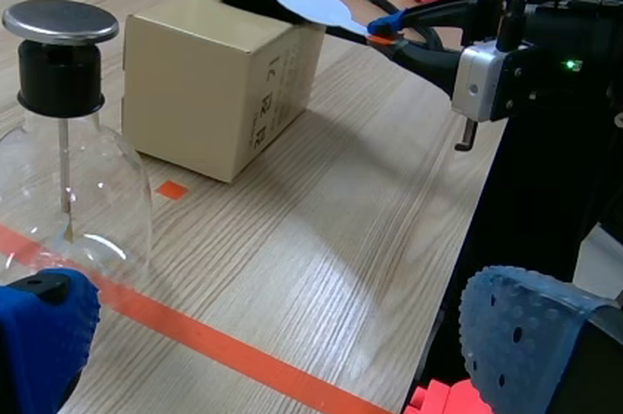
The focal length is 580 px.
Measured across, the brown cardboard box at pixel 218,74 comes to 12.1cm.
In this image, the depth of the brown cardboard box at pixel 218,74 is roughly 39.7cm.
